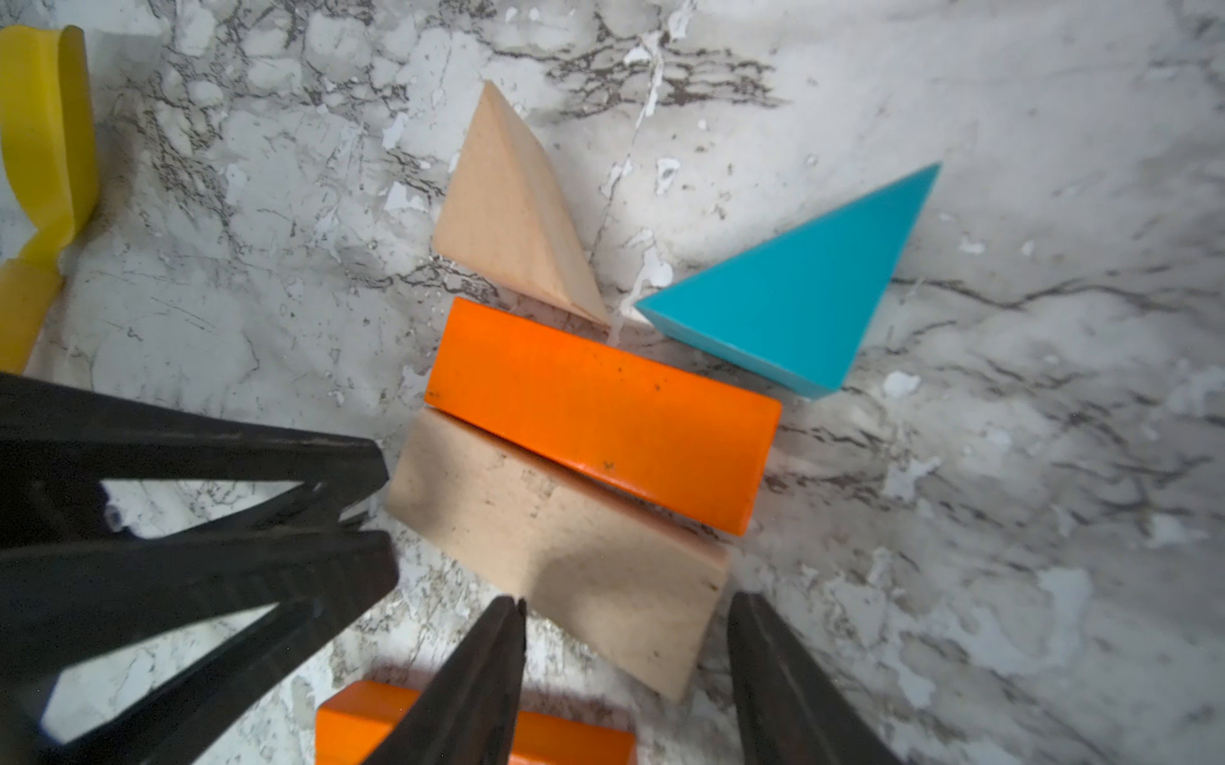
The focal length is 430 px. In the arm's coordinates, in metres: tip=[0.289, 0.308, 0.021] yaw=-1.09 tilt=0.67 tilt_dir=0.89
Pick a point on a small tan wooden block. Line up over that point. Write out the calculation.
Small tan wooden block: pixel (610, 569)
Going straight down, the gripper lands at: (615, 625)
Gap right in the image: about 0.000 m
Gap up in the image: about 0.013 m
Image right, in the arm's axes = (cos(yaw), sin(yaw)) = (cos(-1.09), sin(-1.09)) = (0.462, -0.887)
Image up, in the arm's axes = (-sin(yaw), cos(yaw)) = (0.887, 0.462)
Move = gap right * image right + gap up * image up = 0.000 * (0.462, -0.887) + 0.013 * (0.887, 0.462) = (0.012, 0.006) m
Target = tip + move = (0.289, 0.308) + (0.012, 0.006) = (0.301, 0.314) m
Distance to move = sqrt(0.012^2 + 0.006^2) = 0.013 m
Lined up already (within 0.02 m)? 0.013 < 0.02, so yes
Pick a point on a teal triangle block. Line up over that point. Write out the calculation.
Teal triangle block: pixel (776, 309)
Going straight down, the gripper lands at: (615, 625)
Gap right in the image: about 0.035 m
Gap up in the image: about 0.060 m
Image right, in the arm's axes = (cos(yaw), sin(yaw)) = (cos(-1.09), sin(-1.09)) = (0.462, -0.887)
Image up, in the arm's axes = (-sin(yaw), cos(yaw)) = (0.887, 0.462)
Move = gap right * image right + gap up * image up = 0.035 * (0.462, -0.887) + 0.060 * (0.887, 0.462) = (0.069, -0.003) m
Target = tip + move = (0.289, 0.308) + (0.069, -0.003) = (0.358, 0.305) m
Distance to move = sqrt(0.069^2 + (-0.003)^2) = 0.069 m
Lined up already (within 0.02 m)? 0.069 >= 0.02, so no
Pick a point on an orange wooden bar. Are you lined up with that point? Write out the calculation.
Orange wooden bar: pixel (653, 428)
Going straight down, the gripper lands at: (615, 625)
Gap right in the image: about 0.010 m
Gap up in the image: about 0.041 m
Image right, in the arm's axes = (cos(yaw), sin(yaw)) = (cos(-1.09), sin(-1.09)) = (0.462, -0.887)
Image up, in the arm's axes = (-sin(yaw), cos(yaw)) = (0.887, 0.462)
Move = gap right * image right + gap up * image up = 0.010 * (0.462, -0.887) + 0.041 * (0.887, 0.462) = (0.041, 0.010) m
Target = tip + move = (0.289, 0.308) + (0.041, 0.010) = (0.330, 0.318) m
Distance to move = sqrt(0.041^2 + 0.010^2) = 0.042 m
Lined up (within 0.02 m)? 0.042 >= 0.02, so no
